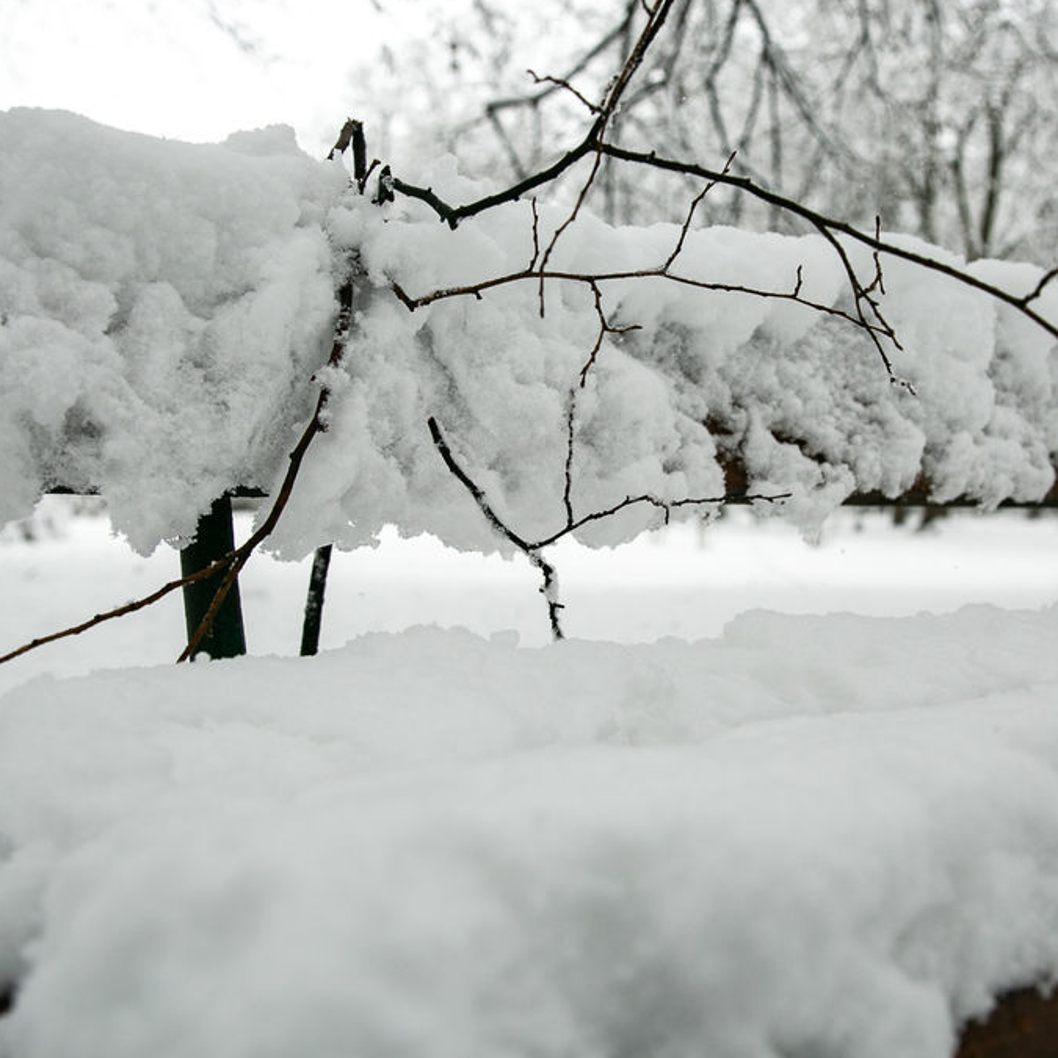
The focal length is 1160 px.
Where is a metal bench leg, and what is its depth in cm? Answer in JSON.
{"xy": [210, 586], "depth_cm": 102.8}
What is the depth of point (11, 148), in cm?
86.6
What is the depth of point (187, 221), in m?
0.91
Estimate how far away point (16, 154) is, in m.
0.86
